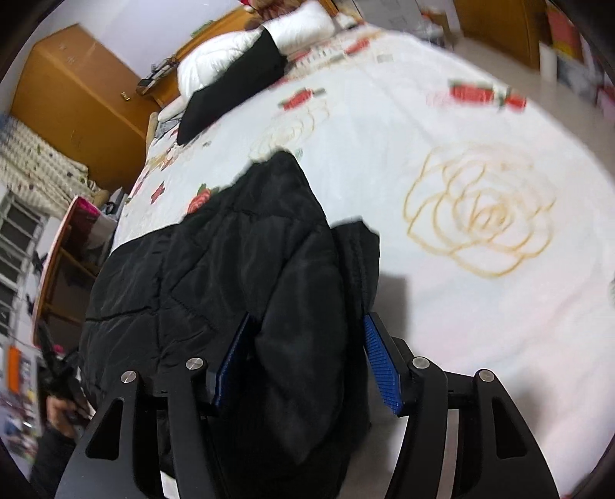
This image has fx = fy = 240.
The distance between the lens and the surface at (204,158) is 59.8 cm.
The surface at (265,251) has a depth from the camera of 12.9 cm.
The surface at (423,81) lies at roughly 32.1 cm from the camera.
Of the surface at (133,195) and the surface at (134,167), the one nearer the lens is the surface at (133,195).
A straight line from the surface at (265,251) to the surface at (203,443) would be 10.2 cm long.
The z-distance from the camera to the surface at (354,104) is 37.5 cm.
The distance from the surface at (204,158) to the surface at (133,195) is 69.7 cm.
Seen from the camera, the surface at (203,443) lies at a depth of 3.9 cm.
